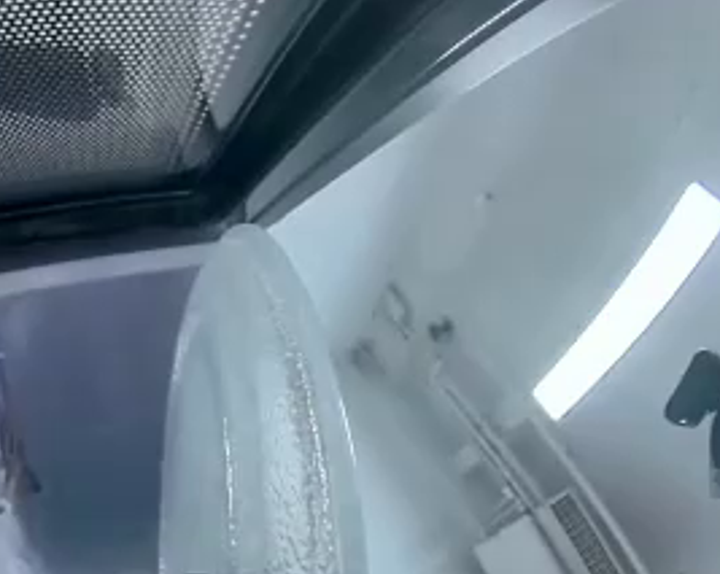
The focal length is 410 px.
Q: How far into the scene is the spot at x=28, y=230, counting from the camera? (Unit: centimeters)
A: Approximately 14.6 cm.
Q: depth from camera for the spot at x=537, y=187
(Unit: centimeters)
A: It's 233.5 cm away.
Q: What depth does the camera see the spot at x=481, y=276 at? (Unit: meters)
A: Estimated at 2.678 m.
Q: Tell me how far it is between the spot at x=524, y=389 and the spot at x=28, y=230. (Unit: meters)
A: Somewhere around 2.681 m.
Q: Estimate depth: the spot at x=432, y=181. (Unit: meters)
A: The depth is 2.787 m.
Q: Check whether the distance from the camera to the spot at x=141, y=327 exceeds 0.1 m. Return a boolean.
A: true
